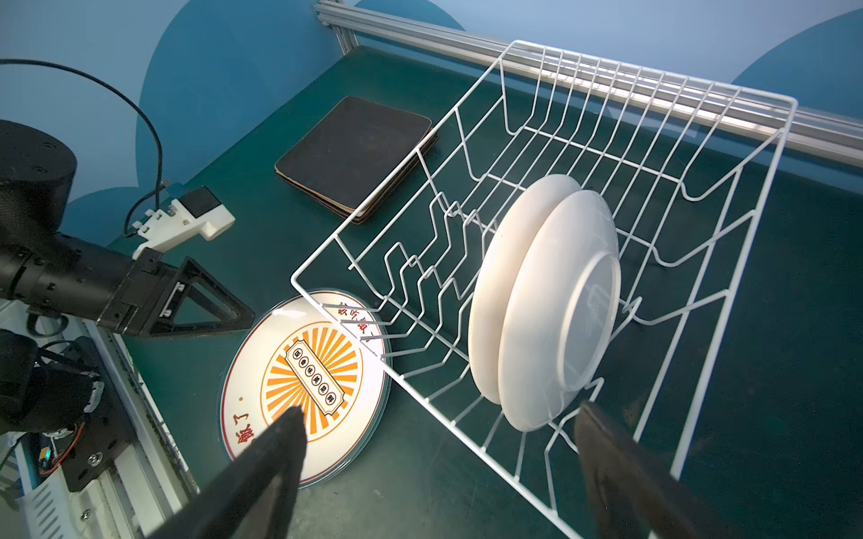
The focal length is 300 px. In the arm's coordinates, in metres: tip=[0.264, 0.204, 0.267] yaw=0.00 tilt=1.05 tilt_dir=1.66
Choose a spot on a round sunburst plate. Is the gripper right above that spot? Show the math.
Round sunburst plate: at (298, 364)
Spot straight below the gripper: (461, 440)
Offset right in the image ≈ -0.203 m
Offset up in the image ≈ 0.082 m
Image right, in the arm's axes = (cos(yaw), sin(yaw)) = (cos(0.00), sin(0.00)) = (1.000, 0.000)
Image up, in the arm's axes = (-sin(yaw), cos(yaw)) = (0.000, 1.000)
Move = offset right × image right + offset up × image up = -0.203 × (1.000, 0.000) + 0.082 × (0.000, 1.000) = (-0.203, 0.082) m
New position = tip + move = (0.264, 0.204) + (-0.203, 0.082) = (0.061, 0.286) m
Distance to move = √((-0.203)² + 0.082²) = 0.219 m
Lined up (within 0.02 m)? 0.219 ≥ 0.02, so no
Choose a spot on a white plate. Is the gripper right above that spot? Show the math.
White plate: at (528, 212)
Spot straight below the gripper: (461, 440)
Offset right in the image ≈ 0.060 m
Offset up in the image ≈ 0.129 m
Image right, in the arm's axes = (cos(yaw), sin(yaw)) = (cos(0.00), sin(0.00)) = (1.000, 0.000)
Image up, in the arm's axes = (-sin(yaw), cos(yaw)) = (0.000, 1.000)
Move = offset right × image right + offset up × image up = 0.060 × (1.000, 0.000) + 0.129 × (0.000, 1.000) = (0.060, 0.129) m
New position = tip + move = (0.264, 0.204) + (0.060, 0.129) = (0.324, 0.333) m
Distance to move = √(0.060² + 0.129²) = 0.142 m
Lined up (within 0.02 m)? 0.142 ≥ 0.02, so no
